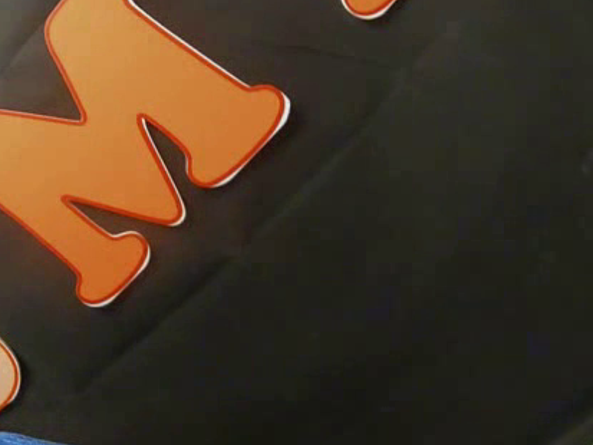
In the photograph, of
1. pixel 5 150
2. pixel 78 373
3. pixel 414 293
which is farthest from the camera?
pixel 414 293

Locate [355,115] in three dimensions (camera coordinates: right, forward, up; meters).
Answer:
(0.085, 0.575, 0.148)

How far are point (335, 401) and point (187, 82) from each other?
1.822ft

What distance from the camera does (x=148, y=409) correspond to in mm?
604

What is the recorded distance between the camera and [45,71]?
47.9cm

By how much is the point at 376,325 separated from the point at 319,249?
0.535 ft

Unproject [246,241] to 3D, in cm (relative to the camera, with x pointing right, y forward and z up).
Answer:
(-6.3, 57.7, -2.7)

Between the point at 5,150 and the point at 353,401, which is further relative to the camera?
the point at 353,401

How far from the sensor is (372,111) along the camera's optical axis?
57.9cm

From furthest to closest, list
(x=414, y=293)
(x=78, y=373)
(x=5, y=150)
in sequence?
(x=414, y=293) → (x=78, y=373) → (x=5, y=150)

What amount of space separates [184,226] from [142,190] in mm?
71

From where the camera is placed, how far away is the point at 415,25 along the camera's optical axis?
1.863 ft

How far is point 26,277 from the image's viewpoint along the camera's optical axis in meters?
0.51

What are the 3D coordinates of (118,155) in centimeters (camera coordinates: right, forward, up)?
(-20.6, 51.3, 9.3)

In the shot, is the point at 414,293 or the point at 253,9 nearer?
the point at 253,9

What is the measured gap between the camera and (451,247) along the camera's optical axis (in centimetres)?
65.1

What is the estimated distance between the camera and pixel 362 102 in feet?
1.88

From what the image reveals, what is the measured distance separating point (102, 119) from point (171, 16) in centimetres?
17.3

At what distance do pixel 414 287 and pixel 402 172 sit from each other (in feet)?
0.59

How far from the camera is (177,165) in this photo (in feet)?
1.75

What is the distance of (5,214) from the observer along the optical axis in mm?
489

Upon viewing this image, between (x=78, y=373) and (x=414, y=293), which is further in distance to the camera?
(x=414, y=293)

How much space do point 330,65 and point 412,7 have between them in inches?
6.80
